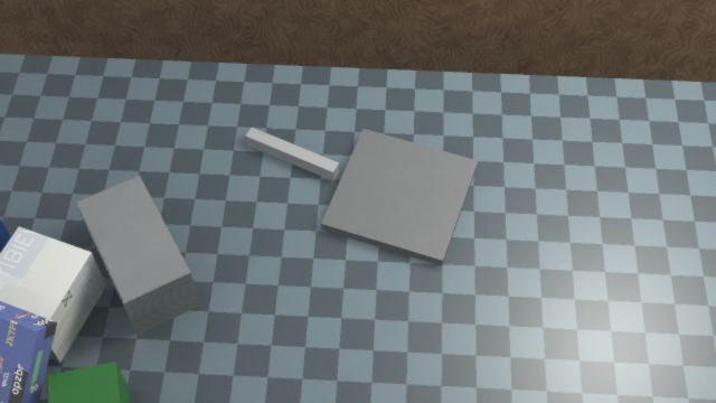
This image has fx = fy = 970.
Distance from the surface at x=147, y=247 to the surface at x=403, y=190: 18.1 centimetres
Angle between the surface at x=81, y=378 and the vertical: 90 deg
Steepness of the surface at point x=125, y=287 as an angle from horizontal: 0 deg
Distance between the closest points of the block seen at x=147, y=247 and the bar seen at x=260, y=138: 8.5 centimetres
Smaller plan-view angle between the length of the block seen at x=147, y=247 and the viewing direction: 29 deg
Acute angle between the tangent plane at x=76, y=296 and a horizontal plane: 90 deg
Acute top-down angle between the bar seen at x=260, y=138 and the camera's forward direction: 63 deg
